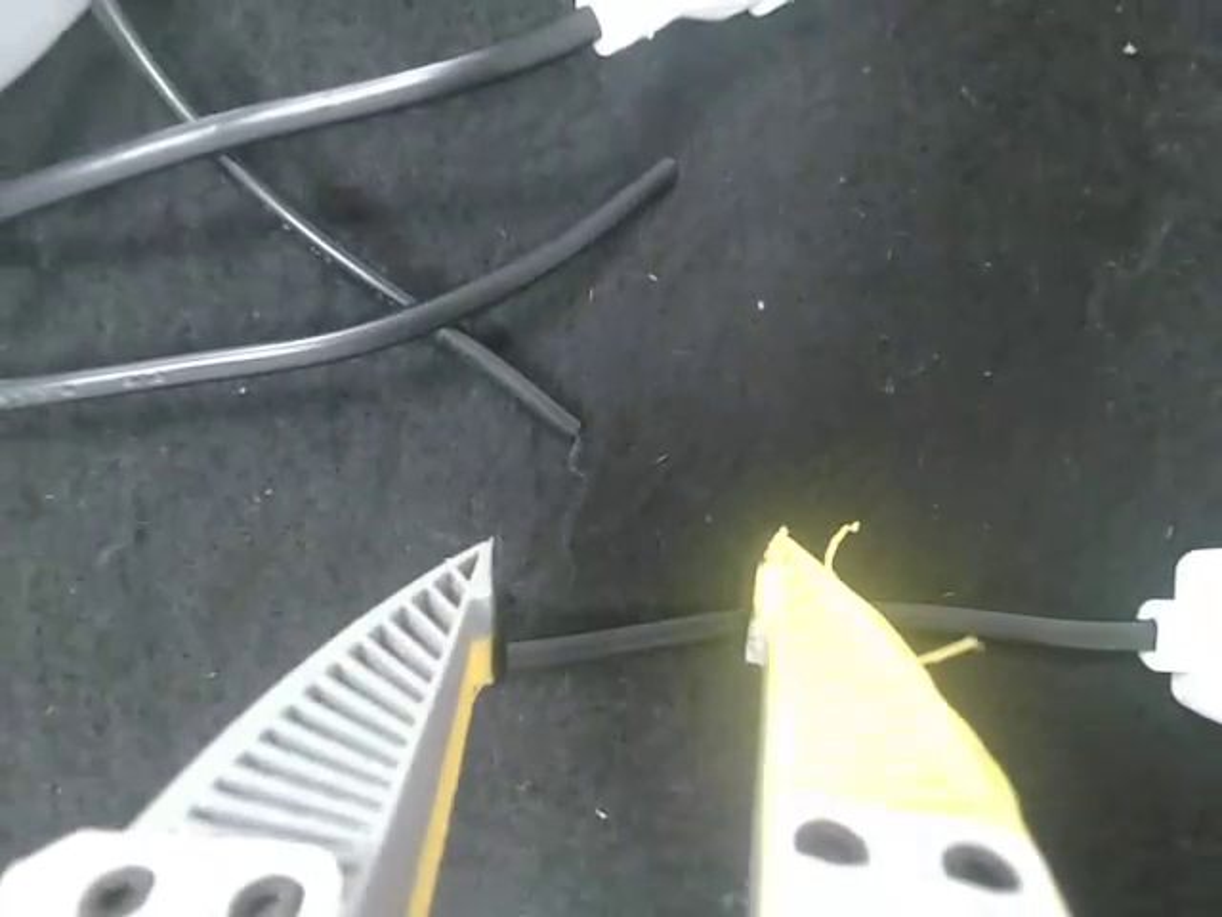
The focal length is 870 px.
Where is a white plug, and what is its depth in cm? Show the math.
Location: (1186, 650)
Edge pixels: (1179, 560), (1179, 702)
Size in the image = 702 − 560 = 142 px
Physical size ≈ 2.4 cm
Depth = focal length × physical size / size in the image = 870 × 2.4 / 142 = 14.7 cm
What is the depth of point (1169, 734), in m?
0.151
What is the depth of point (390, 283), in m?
0.152
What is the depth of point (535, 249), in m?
0.152
